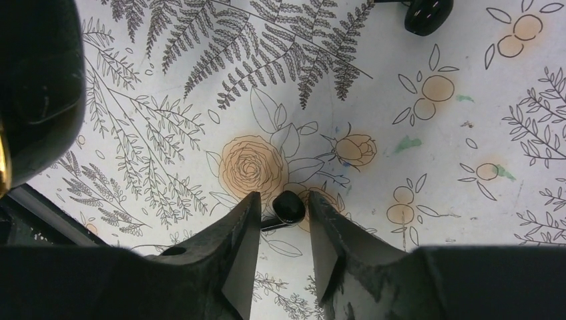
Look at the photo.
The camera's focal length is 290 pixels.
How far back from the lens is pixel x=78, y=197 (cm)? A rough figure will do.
20 cm
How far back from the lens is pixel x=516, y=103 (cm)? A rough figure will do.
12 cm
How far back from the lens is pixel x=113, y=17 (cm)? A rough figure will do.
16 cm
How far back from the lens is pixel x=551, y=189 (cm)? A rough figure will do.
12 cm
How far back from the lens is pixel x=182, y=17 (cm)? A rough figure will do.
15 cm
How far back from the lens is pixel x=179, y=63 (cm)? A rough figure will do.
16 cm
